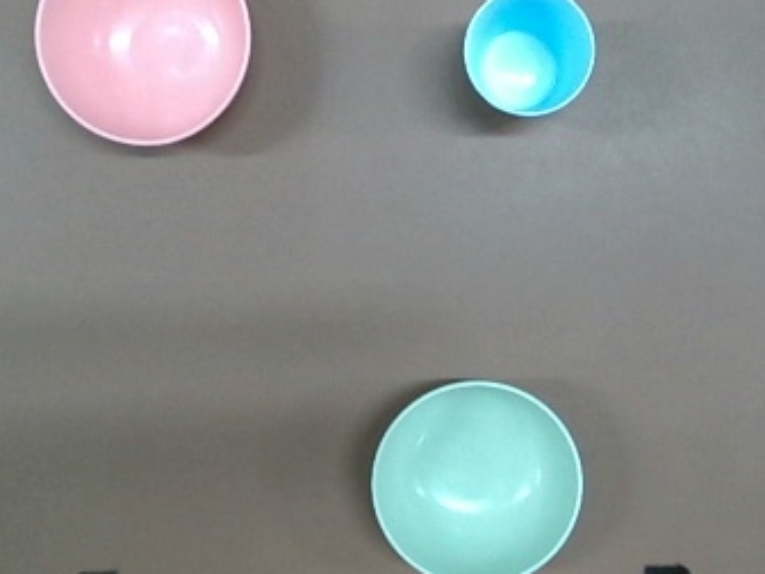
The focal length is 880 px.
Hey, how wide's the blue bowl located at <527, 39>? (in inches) 3.2 in
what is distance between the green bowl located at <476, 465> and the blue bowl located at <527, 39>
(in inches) 11.4 in
